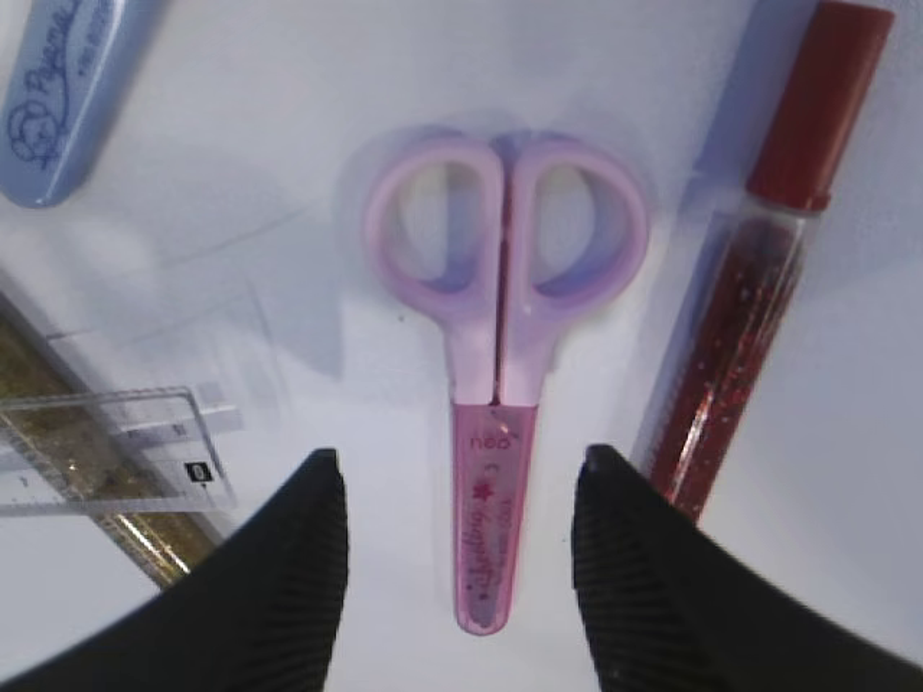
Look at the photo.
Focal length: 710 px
Suppose an object were set at the exact midpoint of the scissors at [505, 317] and the red glitter glue tube. Would it show up right of the scissors in the image?
A) yes B) no
A
Suppose something hits the scissors on the side next to the red glitter glue tube. Does the scissors move left or right in the image?
A) right B) left
B
